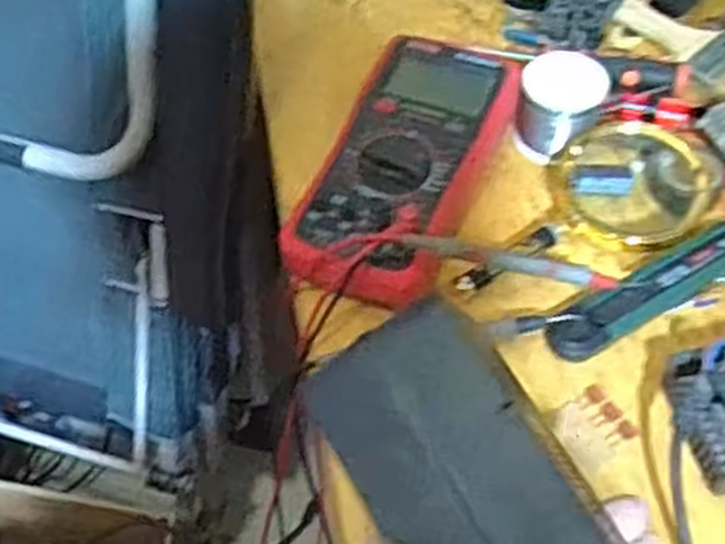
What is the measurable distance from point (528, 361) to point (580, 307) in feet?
0.139

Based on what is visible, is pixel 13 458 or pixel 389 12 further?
pixel 13 458

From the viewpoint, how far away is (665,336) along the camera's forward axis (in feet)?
1.683

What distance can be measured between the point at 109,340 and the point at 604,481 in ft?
1.452

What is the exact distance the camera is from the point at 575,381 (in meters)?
0.497

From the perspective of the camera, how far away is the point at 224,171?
60.7 centimetres

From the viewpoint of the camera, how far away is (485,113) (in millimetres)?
555

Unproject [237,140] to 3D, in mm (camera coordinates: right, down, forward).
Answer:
(-80, -84, 595)

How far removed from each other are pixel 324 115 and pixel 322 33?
8.9 cm

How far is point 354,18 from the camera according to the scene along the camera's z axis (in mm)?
688

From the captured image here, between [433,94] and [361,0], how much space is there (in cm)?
17.4

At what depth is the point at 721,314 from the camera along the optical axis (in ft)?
1.702

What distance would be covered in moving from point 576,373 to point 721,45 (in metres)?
0.278

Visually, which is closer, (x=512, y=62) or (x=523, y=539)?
(x=523, y=539)

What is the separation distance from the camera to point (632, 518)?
0.344 metres

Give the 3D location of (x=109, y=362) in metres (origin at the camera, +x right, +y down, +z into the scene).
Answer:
(-0.208, 0.075, 0.766)

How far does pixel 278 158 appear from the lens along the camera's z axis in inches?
23.99

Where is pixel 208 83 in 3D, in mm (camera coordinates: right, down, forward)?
(-95, -117, 574)

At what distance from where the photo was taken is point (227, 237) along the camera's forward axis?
2.079 feet

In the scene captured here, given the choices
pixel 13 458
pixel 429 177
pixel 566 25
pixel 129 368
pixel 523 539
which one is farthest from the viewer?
pixel 13 458

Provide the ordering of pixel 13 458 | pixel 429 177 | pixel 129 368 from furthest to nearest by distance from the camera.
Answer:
pixel 13 458, pixel 129 368, pixel 429 177

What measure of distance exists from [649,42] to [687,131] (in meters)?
0.089
